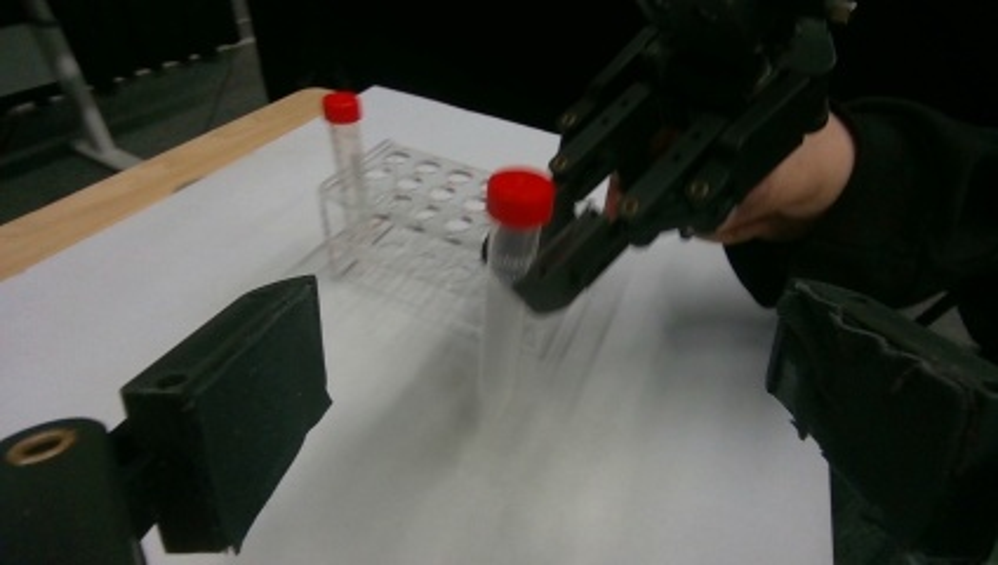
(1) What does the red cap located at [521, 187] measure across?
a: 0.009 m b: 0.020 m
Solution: b: 0.020 m
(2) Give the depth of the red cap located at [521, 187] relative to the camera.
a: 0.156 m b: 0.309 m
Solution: a: 0.156 m
